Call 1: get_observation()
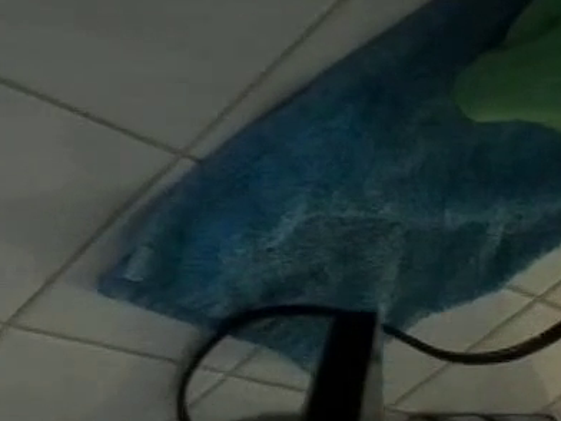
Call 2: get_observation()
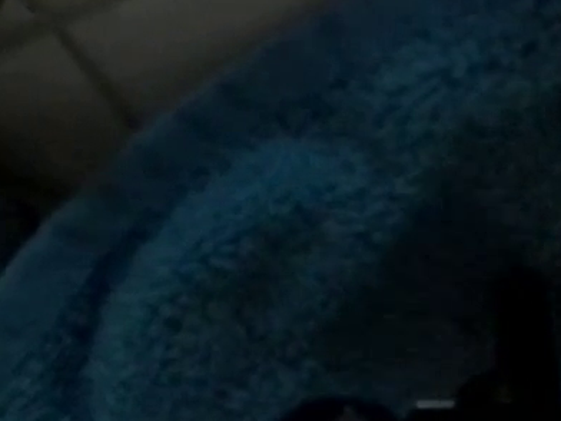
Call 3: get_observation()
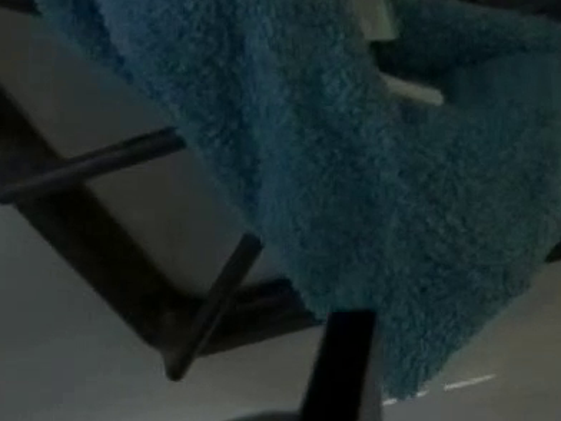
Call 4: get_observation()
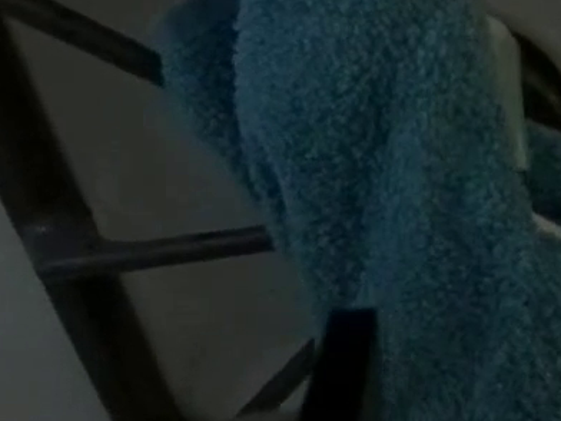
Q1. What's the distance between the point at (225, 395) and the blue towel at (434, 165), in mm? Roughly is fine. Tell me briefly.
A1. Close to 182 millimeters.

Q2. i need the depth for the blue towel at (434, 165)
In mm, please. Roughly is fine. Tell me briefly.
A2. The blue towel at (434, 165) sits about 222 millimeters away.

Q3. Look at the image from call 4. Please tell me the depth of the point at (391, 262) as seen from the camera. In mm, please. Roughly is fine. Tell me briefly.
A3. Roughly 237 millimeters.

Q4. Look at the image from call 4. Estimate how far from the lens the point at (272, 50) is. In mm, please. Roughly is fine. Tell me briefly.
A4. About 232 millimeters.

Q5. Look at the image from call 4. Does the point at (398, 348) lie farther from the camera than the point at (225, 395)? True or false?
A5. False

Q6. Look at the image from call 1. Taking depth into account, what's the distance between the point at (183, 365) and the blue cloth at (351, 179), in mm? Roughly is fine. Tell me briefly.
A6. 152 millimeters

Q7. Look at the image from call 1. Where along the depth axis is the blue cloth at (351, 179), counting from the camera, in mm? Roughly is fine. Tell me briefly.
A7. The camera is 384 millimeters from the blue cloth at (351, 179).

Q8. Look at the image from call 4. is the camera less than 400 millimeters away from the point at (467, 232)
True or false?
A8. True

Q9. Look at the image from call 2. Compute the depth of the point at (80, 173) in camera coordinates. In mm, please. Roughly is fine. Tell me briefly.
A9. That's 173 millimeters.

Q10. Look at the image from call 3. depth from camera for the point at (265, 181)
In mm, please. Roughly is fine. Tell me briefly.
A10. It's roughly 271 millimeters from the lens.

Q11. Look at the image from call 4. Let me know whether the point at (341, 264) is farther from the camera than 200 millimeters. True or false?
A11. True

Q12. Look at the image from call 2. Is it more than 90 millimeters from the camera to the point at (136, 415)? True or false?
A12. True

